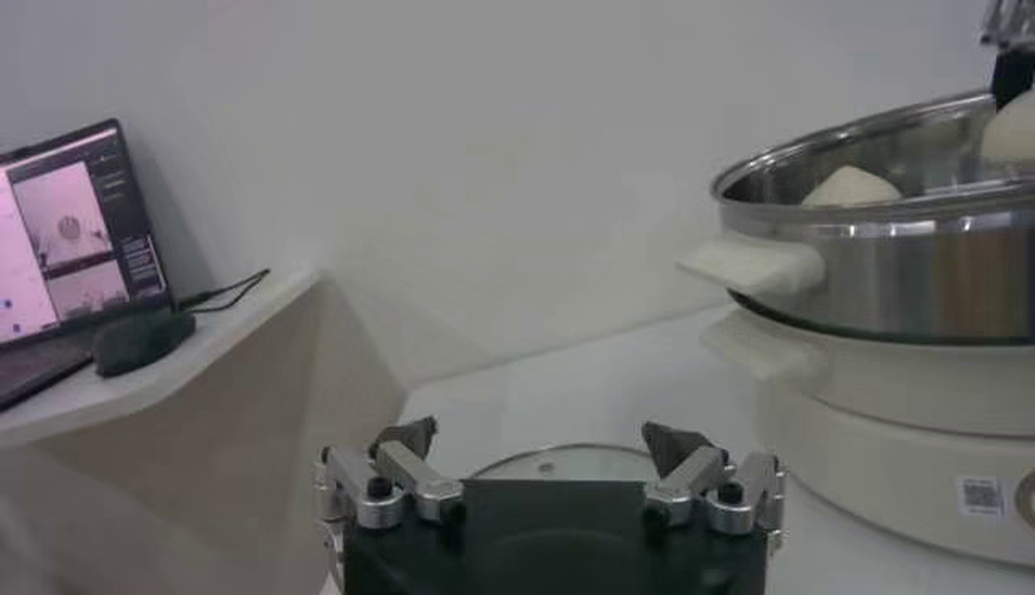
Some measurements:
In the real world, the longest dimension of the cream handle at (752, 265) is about eight centimetres.
